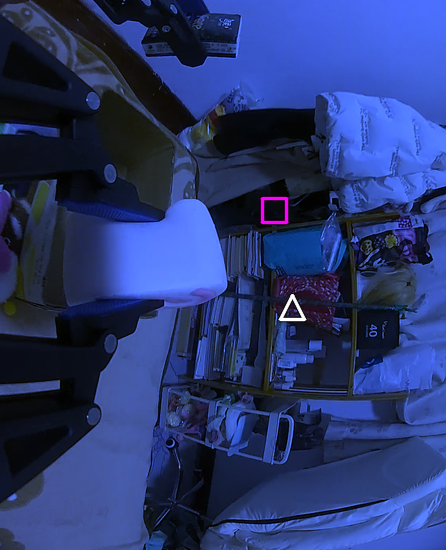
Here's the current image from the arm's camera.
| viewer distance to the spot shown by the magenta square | 44in |
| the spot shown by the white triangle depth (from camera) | 36in |
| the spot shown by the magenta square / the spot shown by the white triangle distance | 19in |
